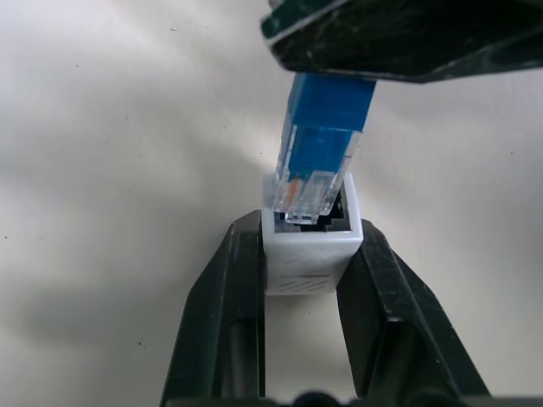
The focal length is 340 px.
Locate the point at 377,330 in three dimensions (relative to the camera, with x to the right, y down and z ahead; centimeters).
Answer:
(2.0, 2.4, 6.3)

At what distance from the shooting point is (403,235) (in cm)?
11.3

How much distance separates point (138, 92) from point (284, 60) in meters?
0.083

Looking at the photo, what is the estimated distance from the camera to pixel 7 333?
0.091 meters

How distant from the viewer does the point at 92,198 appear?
0.343 ft

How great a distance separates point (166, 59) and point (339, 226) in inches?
3.63

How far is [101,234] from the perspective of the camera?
102mm

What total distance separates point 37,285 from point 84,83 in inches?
2.70

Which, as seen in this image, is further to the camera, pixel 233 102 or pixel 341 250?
pixel 233 102

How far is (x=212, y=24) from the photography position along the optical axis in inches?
5.12

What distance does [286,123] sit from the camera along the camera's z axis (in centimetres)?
6.4

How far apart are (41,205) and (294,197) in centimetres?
8.1

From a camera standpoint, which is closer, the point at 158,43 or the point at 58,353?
the point at 58,353

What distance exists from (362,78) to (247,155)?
2.51 inches

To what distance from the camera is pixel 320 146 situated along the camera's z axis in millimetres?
64

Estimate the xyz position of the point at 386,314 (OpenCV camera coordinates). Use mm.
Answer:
(21, 20, 62)

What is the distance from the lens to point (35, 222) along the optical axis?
0.101 metres

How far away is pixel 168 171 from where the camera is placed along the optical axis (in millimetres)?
110

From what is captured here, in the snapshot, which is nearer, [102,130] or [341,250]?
[341,250]

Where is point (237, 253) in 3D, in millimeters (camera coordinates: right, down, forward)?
(-7, 11, 73)

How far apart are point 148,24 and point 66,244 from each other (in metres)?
0.085
